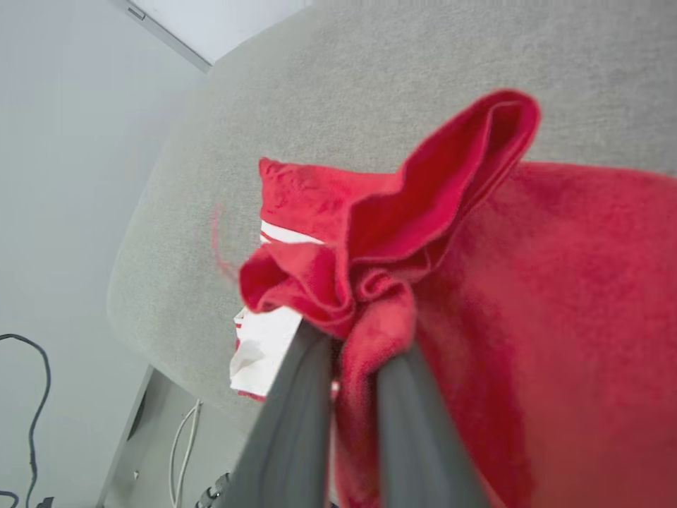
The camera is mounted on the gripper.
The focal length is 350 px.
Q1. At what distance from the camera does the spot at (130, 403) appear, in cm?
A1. 97.3 cm.

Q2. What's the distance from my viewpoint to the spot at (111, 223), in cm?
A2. 87.6 cm.

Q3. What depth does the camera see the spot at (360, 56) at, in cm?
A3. 31.5 cm.

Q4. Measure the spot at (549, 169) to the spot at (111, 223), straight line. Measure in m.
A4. 0.982 m.

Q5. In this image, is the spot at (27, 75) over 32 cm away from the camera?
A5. Yes.

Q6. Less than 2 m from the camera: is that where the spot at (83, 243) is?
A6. Yes.

